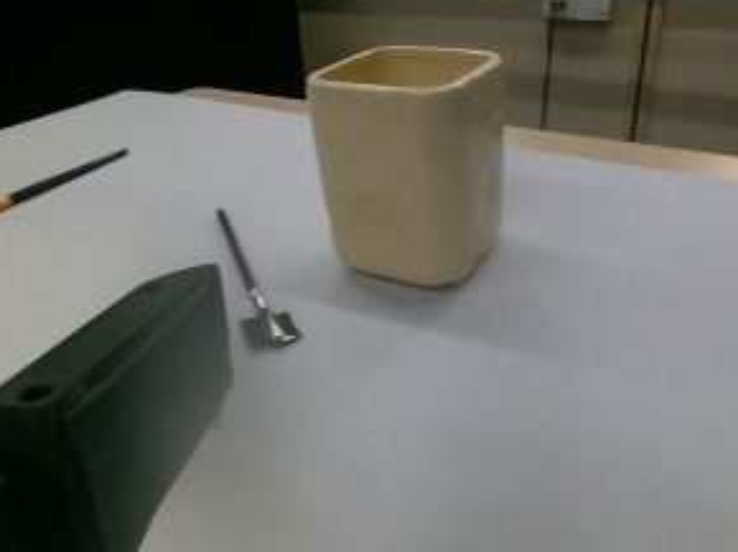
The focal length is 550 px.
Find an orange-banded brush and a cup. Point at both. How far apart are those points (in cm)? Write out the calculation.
Orange-banded brush: at (21, 194), depth ≈ 42.0 cm
Cup: at (413, 171), depth ≈ 25.6 cm
Offset across the image ≈ 31.0 cm
Depth offset = 42.0 - 25.6 = 16.4 cm
Total distance = sqrt(offset across the image^2 + depth offset^2) = sqrt(31.0^2 + 16.4^2) = 35.1 cm
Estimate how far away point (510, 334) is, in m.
0.265
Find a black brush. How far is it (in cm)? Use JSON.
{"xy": [248, 283], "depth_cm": 30.4}
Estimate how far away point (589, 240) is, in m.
0.336
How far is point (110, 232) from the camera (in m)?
0.371
